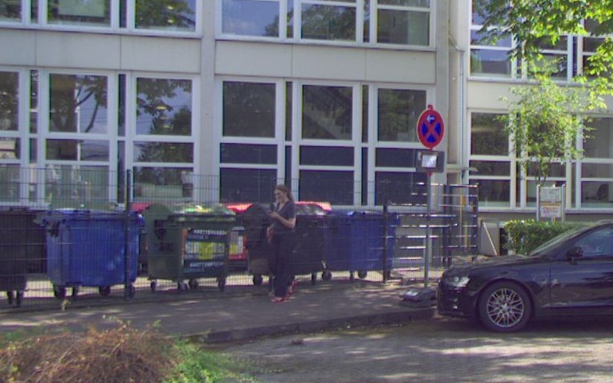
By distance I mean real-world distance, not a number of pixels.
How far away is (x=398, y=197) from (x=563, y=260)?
5348 mm

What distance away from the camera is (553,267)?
9.79m

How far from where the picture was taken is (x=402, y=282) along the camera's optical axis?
14.9 meters

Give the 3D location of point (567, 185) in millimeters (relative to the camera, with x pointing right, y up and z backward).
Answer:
(7852, 177, -23199)

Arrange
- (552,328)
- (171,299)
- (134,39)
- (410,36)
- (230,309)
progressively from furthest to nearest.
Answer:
(410,36) → (134,39) → (171,299) → (230,309) → (552,328)

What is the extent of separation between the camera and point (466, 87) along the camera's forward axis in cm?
2268

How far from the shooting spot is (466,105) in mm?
22669

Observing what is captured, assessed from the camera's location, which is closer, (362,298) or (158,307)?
(158,307)

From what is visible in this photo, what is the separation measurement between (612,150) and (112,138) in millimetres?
15455

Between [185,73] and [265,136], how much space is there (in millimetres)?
5067

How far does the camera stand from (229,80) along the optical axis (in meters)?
18.0

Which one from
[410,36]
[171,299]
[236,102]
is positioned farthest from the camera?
[236,102]

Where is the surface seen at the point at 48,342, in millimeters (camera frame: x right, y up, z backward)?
(-2806, -1594, -8838)

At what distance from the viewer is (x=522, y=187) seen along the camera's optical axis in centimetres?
2297

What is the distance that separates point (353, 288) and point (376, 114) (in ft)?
32.2

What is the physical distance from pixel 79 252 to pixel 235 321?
2763 mm

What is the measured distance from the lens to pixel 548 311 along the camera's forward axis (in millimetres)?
9743

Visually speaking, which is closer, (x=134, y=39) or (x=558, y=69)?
(x=134, y=39)

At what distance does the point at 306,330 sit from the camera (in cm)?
1047

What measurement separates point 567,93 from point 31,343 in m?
15.4

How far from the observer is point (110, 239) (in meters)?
11.9

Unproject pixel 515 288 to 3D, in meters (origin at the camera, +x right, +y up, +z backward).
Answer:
(2.66, -1.18, -9.84)

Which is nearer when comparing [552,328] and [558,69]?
[552,328]
